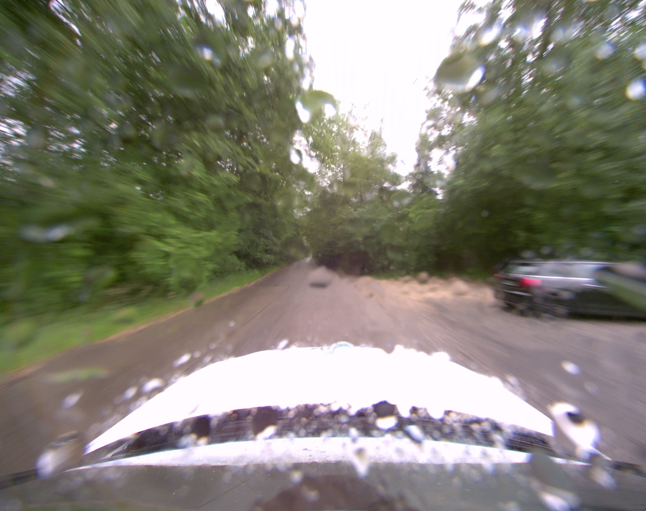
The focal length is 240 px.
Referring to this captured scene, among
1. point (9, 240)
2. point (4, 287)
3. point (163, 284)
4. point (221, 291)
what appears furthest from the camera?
point (221, 291)

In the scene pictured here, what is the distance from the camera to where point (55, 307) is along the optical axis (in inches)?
199

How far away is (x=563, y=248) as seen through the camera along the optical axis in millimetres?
10297

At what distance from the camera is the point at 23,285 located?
4965 mm

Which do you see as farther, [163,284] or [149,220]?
[163,284]

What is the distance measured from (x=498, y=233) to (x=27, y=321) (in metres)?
21.1

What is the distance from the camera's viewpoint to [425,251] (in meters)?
18.0

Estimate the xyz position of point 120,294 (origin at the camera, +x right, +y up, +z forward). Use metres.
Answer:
(-5.36, -1.02, 6.56)

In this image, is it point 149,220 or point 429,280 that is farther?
point 429,280

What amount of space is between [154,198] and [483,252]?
21.0 meters

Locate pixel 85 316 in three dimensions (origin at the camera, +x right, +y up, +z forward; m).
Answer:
(-4.77, -1.20, 5.00)

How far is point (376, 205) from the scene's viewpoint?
21664 millimetres

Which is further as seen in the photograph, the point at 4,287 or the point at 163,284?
the point at 163,284

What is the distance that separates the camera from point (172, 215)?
8376 millimetres

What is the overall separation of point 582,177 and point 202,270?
14.9m

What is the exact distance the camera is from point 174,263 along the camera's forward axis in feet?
21.6

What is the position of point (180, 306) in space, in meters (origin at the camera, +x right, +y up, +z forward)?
(-4.18, -1.46, 7.23)

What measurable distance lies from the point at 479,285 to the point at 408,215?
24.4 ft

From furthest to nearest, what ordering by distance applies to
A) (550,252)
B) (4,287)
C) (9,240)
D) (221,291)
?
(550,252)
(221,291)
(4,287)
(9,240)

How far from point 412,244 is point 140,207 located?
16560mm

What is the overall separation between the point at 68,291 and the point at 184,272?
2.22 metres

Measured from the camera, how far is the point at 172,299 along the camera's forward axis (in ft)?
24.3

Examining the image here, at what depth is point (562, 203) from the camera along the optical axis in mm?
11357
